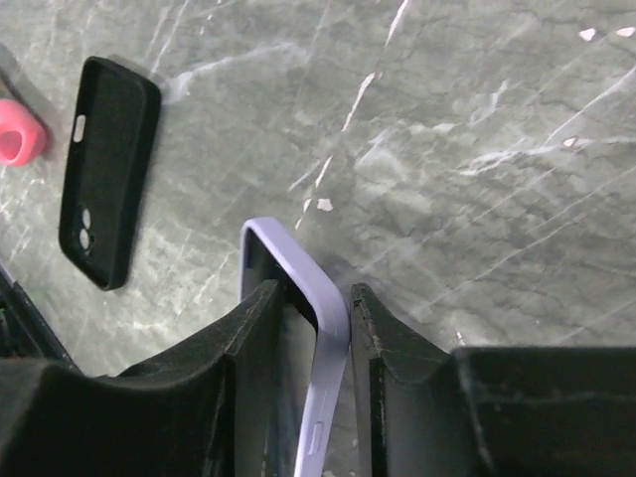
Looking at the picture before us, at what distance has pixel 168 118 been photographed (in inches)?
10.46

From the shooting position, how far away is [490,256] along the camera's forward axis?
0.545 feet

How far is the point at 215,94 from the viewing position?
241 millimetres

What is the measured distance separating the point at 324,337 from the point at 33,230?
0.354 meters

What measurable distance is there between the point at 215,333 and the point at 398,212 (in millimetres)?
112

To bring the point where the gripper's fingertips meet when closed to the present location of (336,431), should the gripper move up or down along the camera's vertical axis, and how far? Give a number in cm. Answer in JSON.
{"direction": "down", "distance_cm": 7.6}

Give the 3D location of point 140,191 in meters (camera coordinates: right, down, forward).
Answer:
(-0.117, -0.031, 0.288)

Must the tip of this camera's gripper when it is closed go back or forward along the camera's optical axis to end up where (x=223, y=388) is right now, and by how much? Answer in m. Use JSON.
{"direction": "back", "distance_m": 0.077}

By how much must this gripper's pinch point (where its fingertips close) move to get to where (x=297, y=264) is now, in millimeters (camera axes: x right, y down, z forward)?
(-7, -8, 9)

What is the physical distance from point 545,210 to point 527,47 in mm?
59

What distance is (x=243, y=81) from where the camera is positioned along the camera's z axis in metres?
0.228

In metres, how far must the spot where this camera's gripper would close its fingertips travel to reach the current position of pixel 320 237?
0.064

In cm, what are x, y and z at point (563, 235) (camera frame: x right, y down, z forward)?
(8.8, -0.1, 15.1)

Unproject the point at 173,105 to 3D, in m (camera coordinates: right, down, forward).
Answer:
(-0.087, -0.080, 0.262)

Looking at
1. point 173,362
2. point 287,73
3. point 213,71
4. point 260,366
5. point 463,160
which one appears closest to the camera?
point 173,362

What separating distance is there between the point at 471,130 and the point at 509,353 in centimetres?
14.7

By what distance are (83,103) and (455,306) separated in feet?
0.927

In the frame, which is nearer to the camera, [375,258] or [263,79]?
[375,258]

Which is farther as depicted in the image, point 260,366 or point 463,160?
point 463,160

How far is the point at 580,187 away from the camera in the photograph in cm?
14.6

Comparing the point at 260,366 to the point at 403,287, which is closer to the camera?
the point at 260,366

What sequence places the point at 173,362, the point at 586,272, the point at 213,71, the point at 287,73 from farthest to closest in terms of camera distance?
1. the point at 213,71
2. the point at 287,73
3. the point at 586,272
4. the point at 173,362

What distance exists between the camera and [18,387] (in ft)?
0.110

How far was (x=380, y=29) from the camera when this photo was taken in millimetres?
181

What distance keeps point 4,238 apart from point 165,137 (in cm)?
27.2

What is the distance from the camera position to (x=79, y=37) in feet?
1.023

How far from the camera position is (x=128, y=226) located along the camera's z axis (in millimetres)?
295
